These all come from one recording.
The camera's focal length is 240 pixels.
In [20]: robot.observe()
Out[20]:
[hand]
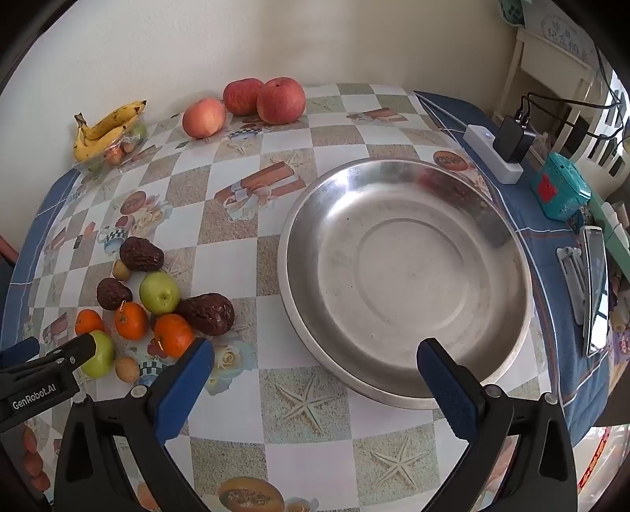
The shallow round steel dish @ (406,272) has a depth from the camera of 20.6 cm.
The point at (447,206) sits 22.9 cm from the camera.
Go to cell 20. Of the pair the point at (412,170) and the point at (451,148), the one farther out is the point at (451,148).
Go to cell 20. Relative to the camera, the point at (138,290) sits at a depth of 21.0 cm.
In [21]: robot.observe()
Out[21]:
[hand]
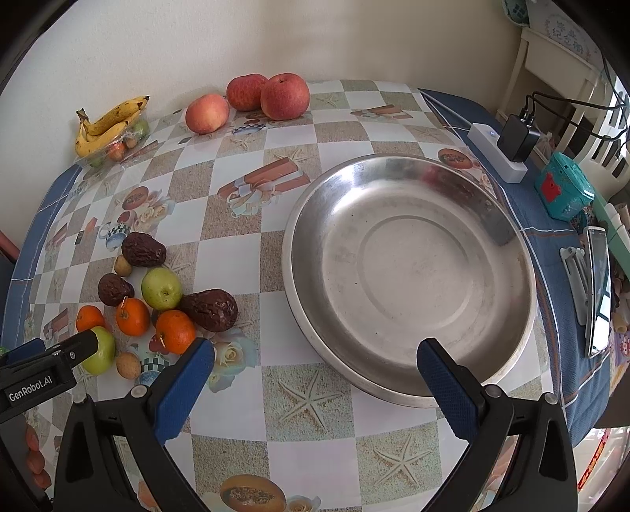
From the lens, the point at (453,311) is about 18.4 cm away.
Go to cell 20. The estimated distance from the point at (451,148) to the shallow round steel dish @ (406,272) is 21.8 cm.
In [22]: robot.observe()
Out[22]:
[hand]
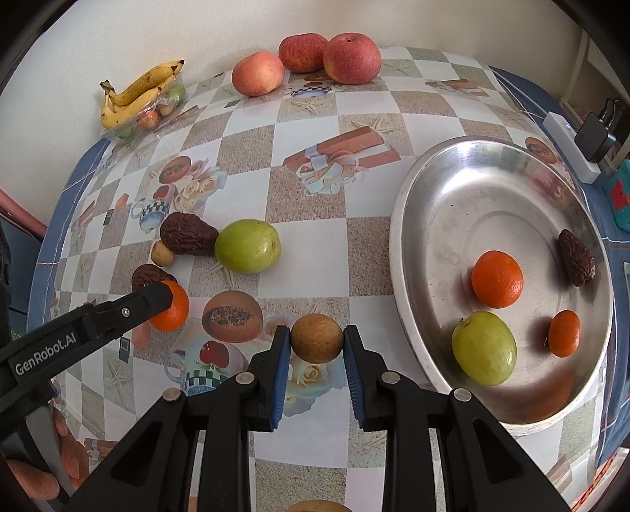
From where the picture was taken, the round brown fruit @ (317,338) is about 10.9 cm away.
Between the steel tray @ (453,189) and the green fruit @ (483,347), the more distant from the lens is the steel tray.
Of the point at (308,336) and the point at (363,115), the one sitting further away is the point at (363,115).
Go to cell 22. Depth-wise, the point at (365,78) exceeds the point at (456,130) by 4.2 cm.
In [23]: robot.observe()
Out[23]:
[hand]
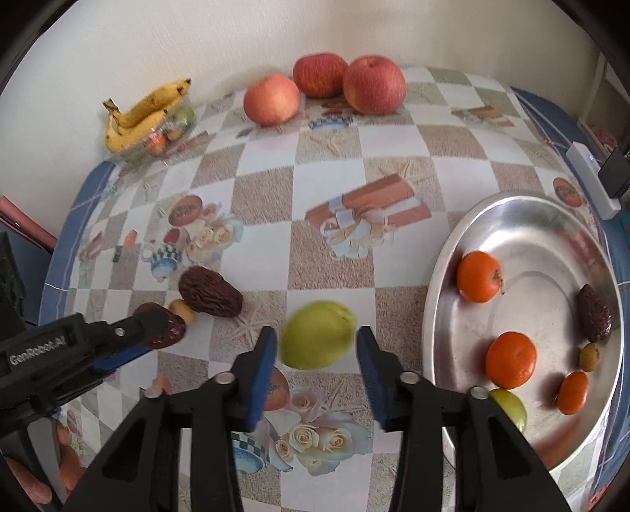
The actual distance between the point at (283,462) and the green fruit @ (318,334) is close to 11.2 cm.
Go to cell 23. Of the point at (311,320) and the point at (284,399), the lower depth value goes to the point at (311,320).
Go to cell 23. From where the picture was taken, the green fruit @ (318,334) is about 12.8 cm away.
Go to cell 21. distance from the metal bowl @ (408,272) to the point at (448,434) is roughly 14.6 cm
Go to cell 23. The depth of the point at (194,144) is 30.0 cm.
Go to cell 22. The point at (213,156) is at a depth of 23.2 cm.
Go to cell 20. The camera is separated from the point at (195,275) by 21.5 cm.
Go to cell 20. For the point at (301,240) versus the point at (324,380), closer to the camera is the point at (324,380).
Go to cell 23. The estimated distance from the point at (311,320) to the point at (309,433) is 9.1 cm.
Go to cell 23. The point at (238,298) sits 18.3 cm from the camera.
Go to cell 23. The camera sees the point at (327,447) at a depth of 13.8 cm.
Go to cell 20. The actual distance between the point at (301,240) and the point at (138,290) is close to 18.5 cm.
